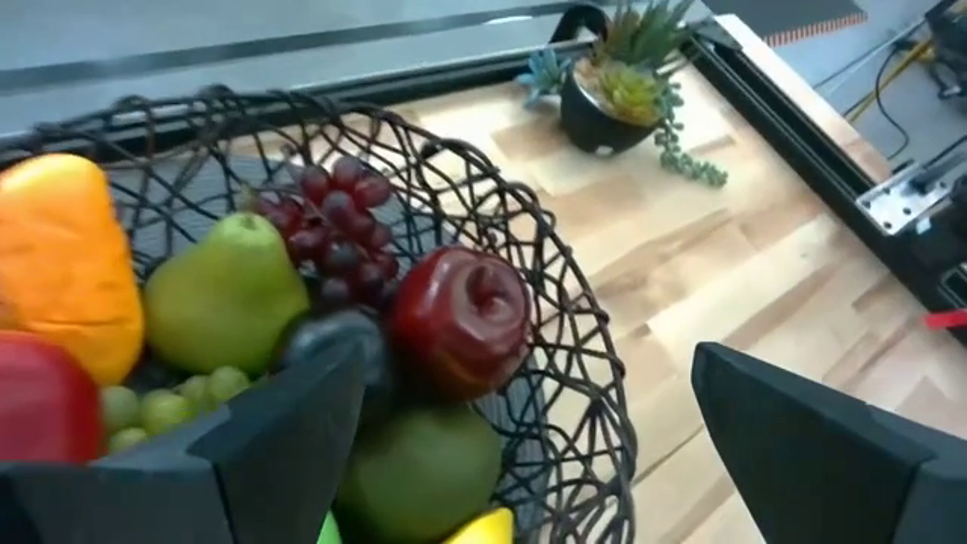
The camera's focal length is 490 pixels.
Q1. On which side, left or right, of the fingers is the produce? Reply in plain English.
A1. Left!

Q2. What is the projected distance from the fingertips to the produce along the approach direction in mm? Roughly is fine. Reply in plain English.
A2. 107 mm more.

